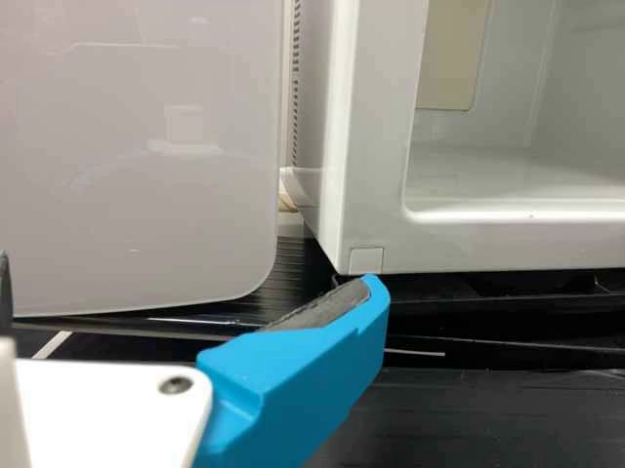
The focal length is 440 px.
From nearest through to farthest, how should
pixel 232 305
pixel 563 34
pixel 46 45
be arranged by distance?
pixel 46 45 < pixel 232 305 < pixel 563 34

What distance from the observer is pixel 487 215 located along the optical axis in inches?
10.17

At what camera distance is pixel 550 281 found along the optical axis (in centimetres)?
27.8

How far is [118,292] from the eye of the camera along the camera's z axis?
28.1 centimetres

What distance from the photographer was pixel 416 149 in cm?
50.3

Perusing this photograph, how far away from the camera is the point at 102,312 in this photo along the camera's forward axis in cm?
28.6

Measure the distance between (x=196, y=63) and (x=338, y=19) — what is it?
0.08m

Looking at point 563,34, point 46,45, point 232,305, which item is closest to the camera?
point 46,45

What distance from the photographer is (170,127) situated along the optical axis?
9.67 inches

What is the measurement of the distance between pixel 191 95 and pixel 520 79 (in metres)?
0.42

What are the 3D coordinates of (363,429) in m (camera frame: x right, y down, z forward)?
(0.023, 0.087, 0.196)

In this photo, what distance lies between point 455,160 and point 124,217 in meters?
0.32

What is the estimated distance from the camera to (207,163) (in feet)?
0.83

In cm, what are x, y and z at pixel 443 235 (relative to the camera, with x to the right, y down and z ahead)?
(7.6, 0.1, 25.6)

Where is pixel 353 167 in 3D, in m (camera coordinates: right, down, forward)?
(0.022, -0.035, 0.235)

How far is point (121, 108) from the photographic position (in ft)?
0.79

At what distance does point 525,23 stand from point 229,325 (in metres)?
0.45

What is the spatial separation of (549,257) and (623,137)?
0.750ft

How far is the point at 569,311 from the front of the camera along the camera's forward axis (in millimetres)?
271

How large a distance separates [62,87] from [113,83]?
0.090 ft

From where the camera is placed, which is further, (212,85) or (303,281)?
(303,281)

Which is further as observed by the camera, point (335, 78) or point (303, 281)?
point (303, 281)

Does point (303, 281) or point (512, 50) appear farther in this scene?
point (512, 50)
